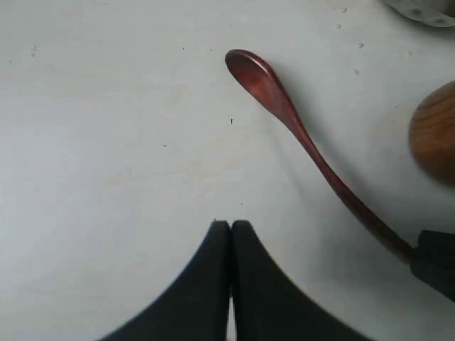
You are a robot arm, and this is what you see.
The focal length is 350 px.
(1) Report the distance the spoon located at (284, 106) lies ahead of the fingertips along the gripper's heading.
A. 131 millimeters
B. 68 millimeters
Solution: A
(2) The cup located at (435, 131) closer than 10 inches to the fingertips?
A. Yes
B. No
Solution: A
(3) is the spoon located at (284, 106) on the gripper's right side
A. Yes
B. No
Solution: A
